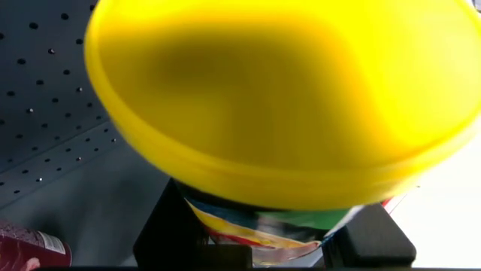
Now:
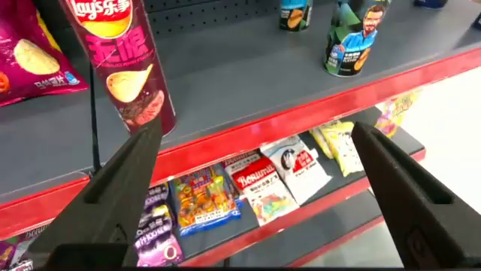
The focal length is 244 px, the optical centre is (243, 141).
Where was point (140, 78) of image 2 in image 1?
out of view
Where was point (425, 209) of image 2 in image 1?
on the gripper
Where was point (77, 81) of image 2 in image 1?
out of view
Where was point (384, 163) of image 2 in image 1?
on the gripper
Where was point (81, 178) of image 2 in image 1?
out of view
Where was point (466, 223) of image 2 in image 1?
on the gripper
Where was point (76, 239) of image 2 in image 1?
on the gripper
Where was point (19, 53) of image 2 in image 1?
out of view
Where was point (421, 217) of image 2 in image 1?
on the gripper
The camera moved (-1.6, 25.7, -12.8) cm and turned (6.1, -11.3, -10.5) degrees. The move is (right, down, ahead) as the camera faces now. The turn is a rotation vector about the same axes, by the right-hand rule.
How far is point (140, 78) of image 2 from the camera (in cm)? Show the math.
In image 1: out of view, so can't triangulate
Depth by eye ≈ 24.3 cm
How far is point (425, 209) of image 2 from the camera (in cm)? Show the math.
In image 1: it moves with the camera, so can't triangulate
Depth by eye ≈ 7.8 cm
